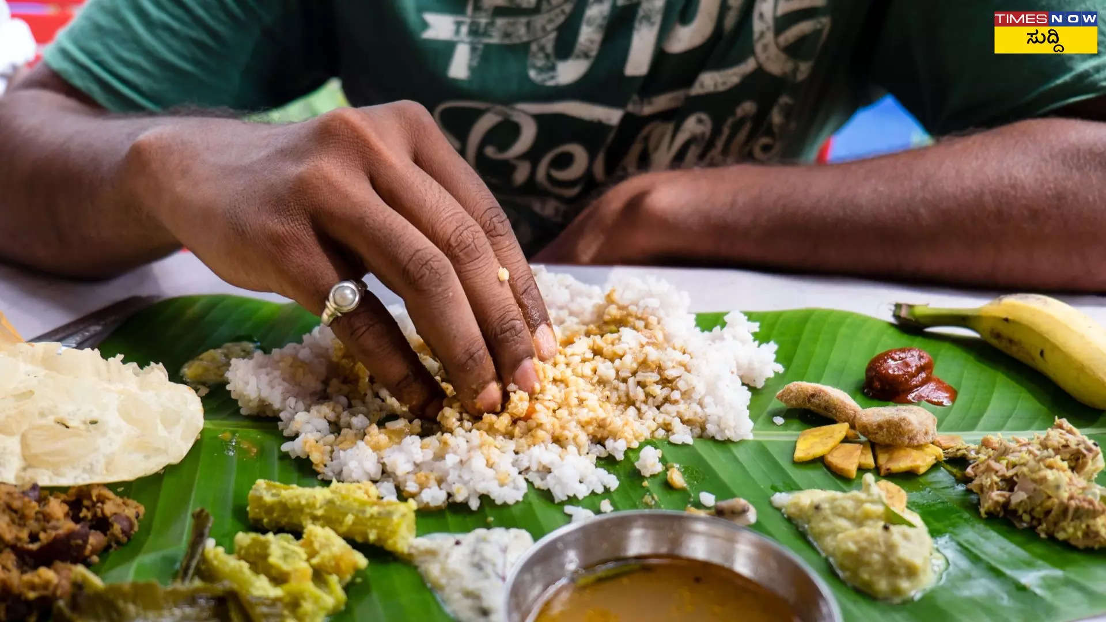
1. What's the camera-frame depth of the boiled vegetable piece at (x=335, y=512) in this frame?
36.2cm
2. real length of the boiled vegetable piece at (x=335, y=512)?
6.0cm
